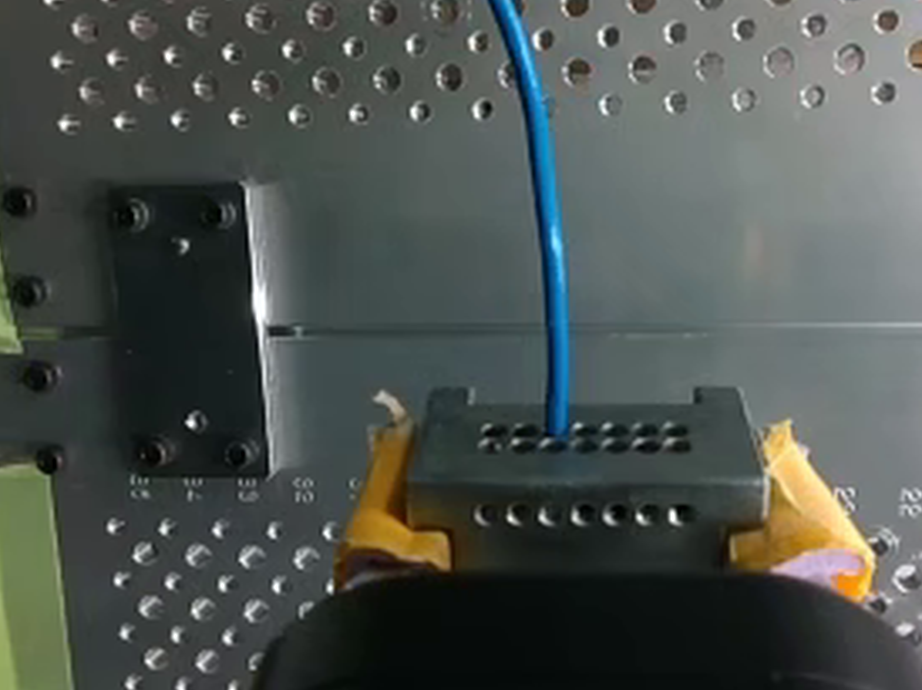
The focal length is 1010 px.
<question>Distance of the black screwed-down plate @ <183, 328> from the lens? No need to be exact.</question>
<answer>34 cm</answer>
